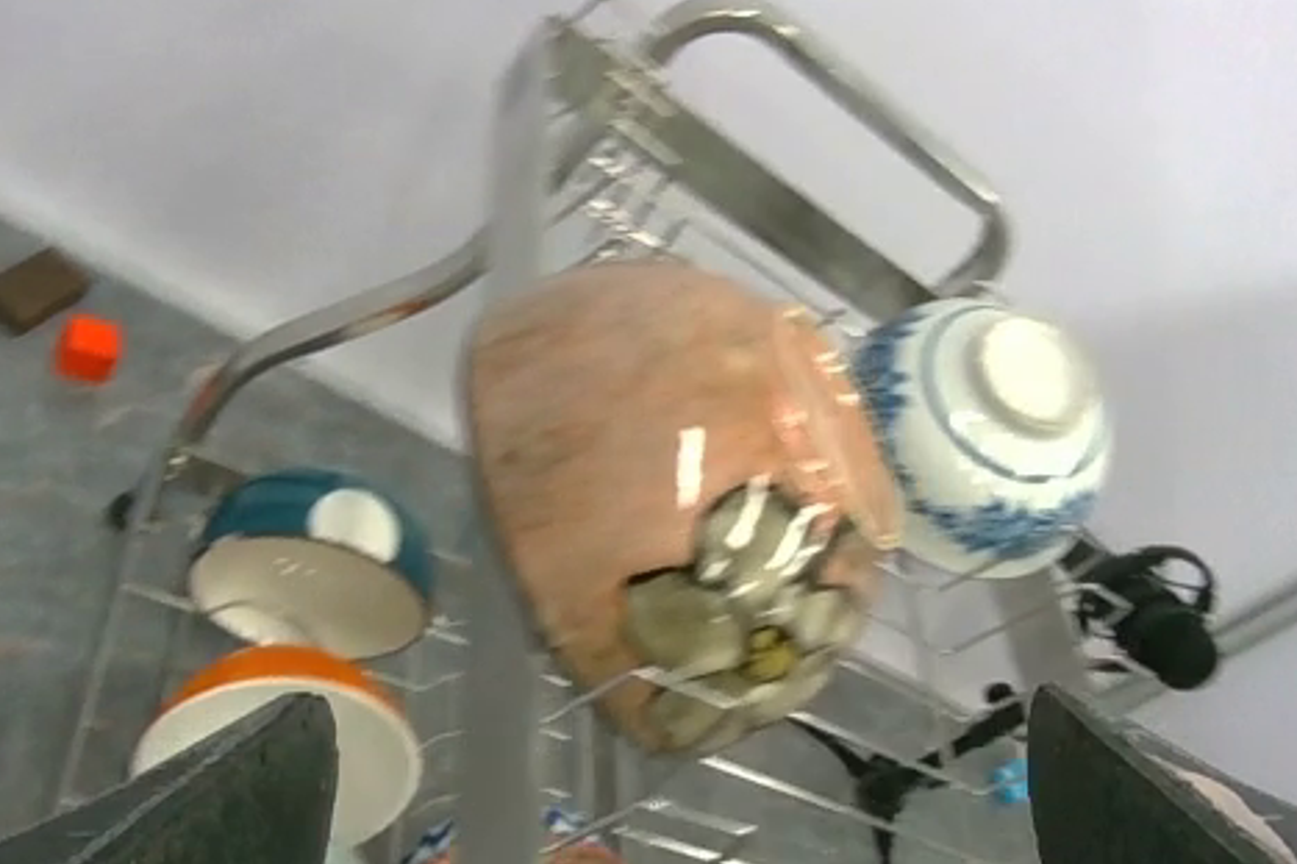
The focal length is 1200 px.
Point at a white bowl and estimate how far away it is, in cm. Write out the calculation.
Position in the image: (978, 379)
Edge pixels: (952, 301), (1032, 570)
Apparent size = √((1032 − 952)² + (570 − 301)²) = 281 px
Physical size ≈ 10.7 cm
Distance = focal length × physical size ÷ apparent size = 1200 × 10.7 ÷ 281 = 45.7 cm
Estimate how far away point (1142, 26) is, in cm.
66.6
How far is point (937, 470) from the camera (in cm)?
43.4
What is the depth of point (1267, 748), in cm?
101.7
